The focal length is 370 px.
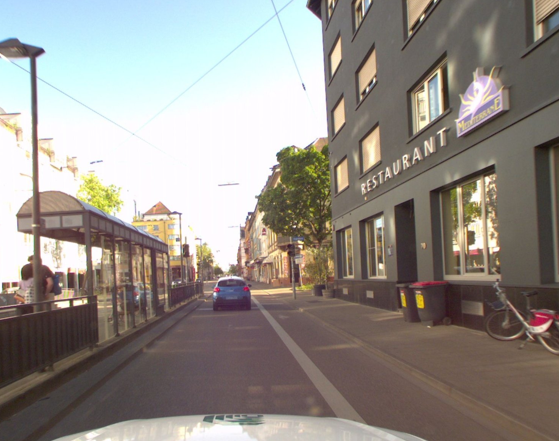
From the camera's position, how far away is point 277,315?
13.0 meters

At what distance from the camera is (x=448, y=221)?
10525 mm

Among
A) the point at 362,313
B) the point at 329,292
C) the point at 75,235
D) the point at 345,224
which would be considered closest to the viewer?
the point at 75,235

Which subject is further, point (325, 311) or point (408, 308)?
point (325, 311)

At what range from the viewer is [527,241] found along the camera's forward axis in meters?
7.22

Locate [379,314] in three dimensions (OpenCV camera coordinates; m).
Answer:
(2.99, 2.85, 11.45)

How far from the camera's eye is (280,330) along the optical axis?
9578mm

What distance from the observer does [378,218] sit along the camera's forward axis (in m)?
15.0

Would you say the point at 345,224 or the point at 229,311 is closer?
the point at 229,311

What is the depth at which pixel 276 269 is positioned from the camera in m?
42.6

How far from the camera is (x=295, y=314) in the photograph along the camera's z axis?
13432 mm

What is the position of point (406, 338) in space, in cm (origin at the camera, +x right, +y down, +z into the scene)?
(257, 241, 772)

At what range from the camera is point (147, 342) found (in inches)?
297

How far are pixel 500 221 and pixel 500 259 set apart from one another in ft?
2.43

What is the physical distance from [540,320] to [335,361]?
313cm

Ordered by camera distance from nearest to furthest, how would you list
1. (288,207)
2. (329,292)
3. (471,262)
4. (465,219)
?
(471,262), (465,219), (329,292), (288,207)

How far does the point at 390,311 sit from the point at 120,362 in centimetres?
878

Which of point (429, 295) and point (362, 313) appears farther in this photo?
point (362, 313)

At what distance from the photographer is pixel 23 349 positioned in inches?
153

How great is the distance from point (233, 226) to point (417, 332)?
46.2m

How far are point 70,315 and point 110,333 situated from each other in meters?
2.44

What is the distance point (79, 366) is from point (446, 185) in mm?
9186

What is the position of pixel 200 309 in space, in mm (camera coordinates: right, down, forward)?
(-3584, 3972, 16095)
